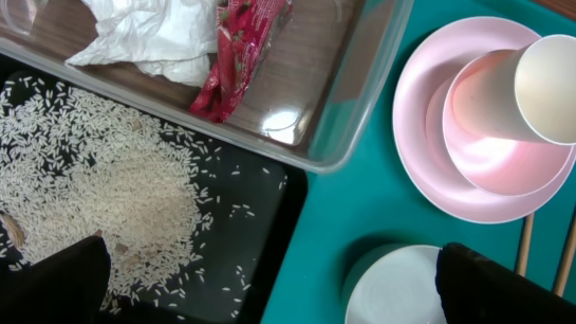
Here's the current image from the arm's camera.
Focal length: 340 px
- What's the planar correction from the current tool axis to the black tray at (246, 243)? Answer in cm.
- 2.4 centimeters to the left, 14.5 centimeters down
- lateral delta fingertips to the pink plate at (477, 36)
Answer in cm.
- 19.2 centimeters to the right
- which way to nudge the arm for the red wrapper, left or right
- Left
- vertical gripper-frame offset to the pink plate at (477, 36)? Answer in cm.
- 1.3 centimeters up
